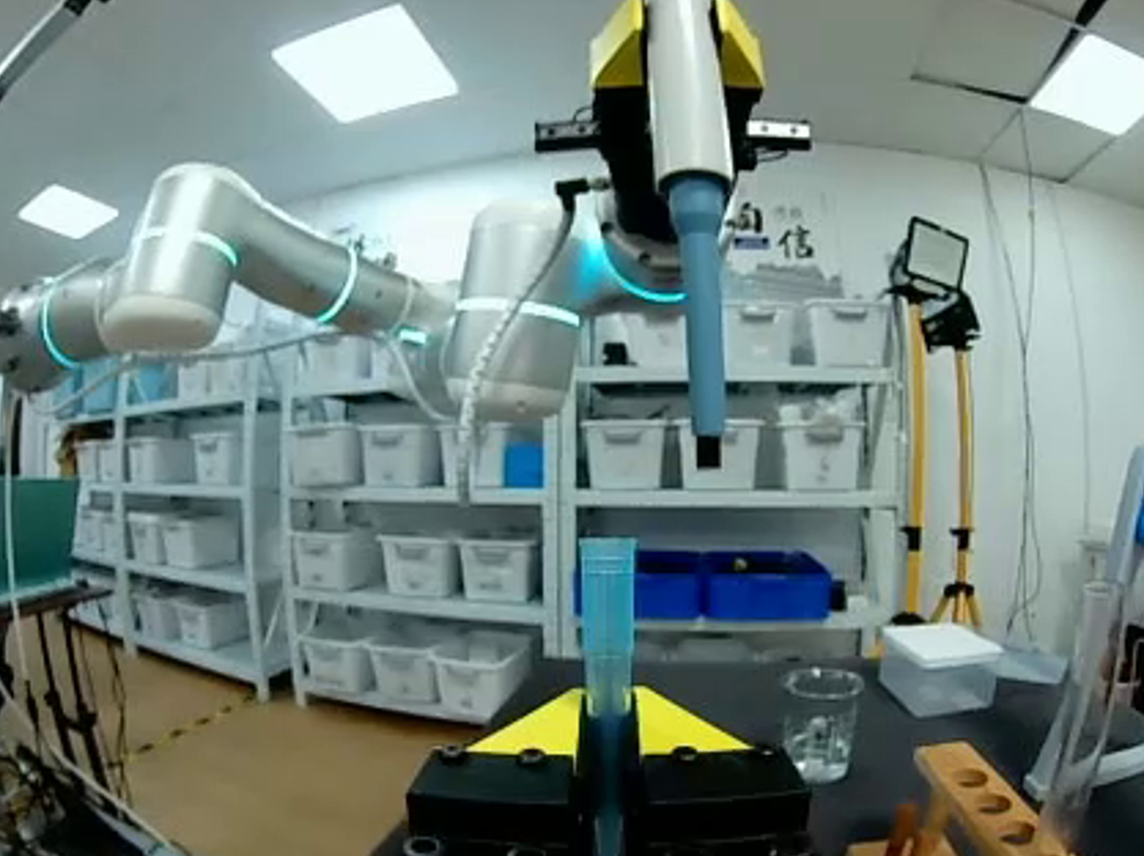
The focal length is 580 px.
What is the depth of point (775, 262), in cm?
233.4
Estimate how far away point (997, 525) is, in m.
2.197
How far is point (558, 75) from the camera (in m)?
1.910
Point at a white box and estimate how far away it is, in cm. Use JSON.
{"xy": [621, 445], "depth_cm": 193.2}
